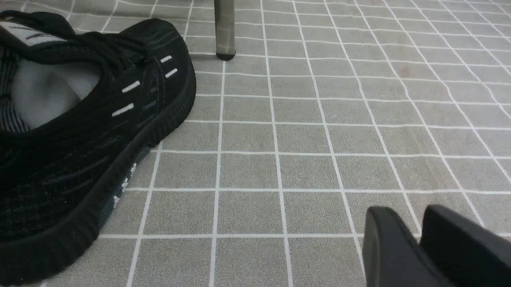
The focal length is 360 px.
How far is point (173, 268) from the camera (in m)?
0.236
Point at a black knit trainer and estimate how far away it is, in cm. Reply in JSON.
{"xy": [80, 140], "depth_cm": 25.2}
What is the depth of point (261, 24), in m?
0.504
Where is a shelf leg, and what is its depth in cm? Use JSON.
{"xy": [224, 28], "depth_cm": 40.9}
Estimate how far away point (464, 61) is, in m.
0.444
